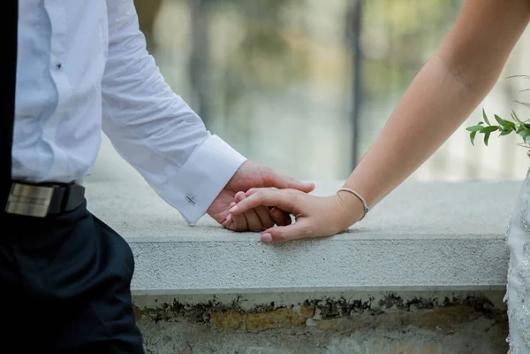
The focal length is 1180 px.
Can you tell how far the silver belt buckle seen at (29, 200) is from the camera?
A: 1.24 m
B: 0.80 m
A
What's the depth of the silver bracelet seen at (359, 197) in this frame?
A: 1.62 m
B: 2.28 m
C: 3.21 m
A
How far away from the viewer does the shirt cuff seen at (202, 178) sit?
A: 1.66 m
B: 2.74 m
A
